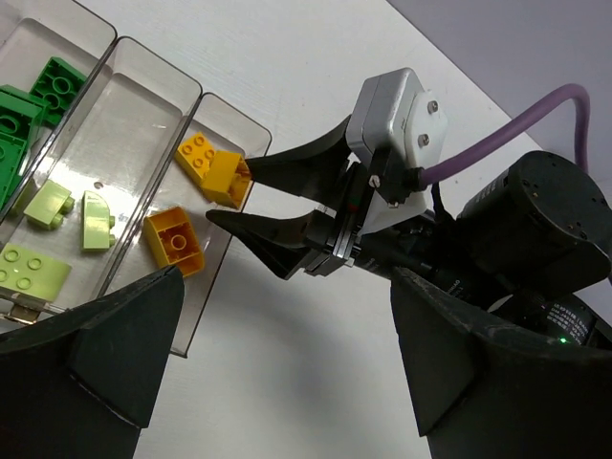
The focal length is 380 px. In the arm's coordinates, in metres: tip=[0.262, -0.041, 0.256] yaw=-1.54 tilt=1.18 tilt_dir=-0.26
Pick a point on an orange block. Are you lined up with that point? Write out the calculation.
Orange block: at (168, 229)
Going straight down, the gripper lands at: (146, 294)
Error right in the picture ≈ 0.006 m
Error up in the picture ≈ 0.056 m
Picture right, in the arm's axes = (cos(yaw), sin(yaw)) = (cos(-1.54), sin(-1.54)) = (0.031, -1.000)
Picture up, in the arm's axes = (-sin(yaw), cos(yaw)) = (1.000, 0.031)
Move = error right × picture right + error up × picture up = 0.006 × (0.031, -1.000) + 0.056 × (1.000, 0.031) = (0.056, -0.004) m
Target = tip + move = (0.262, -0.041) + (0.056, -0.004) = (0.318, -0.045) m
Distance to move = √(0.056² + (-0.004)²) = 0.056 m
Lined up (within 0.02 m)? 0.056 ≥ 0.02, so no
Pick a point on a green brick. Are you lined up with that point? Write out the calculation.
Green brick: at (31, 273)
Going straight down, the gripper lands at: (146, 294)
Error right in the picture ≈ -0.092 m
Error up in the picture ≈ 0.013 m
Picture right, in the arm's axes = (cos(yaw), sin(yaw)) = (cos(-1.54), sin(-1.54)) = (0.031, -1.000)
Picture up, in the arm's axes = (-sin(yaw), cos(yaw)) = (1.000, 0.031)
Move = error right × picture right + error up × picture up = -0.092 × (0.031, -1.000) + 0.013 × (1.000, 0.031) = (0.010, 0.092) m
Target = tip + move = (0.262, -0.041) + (0.010, 0.092) = (0.272, 0.051) m
Distance to move = √(0.010² + 0.092²) = 0.093 m
Lined up (within 0.02 m)? 0.093 ≥ 0.02, so no
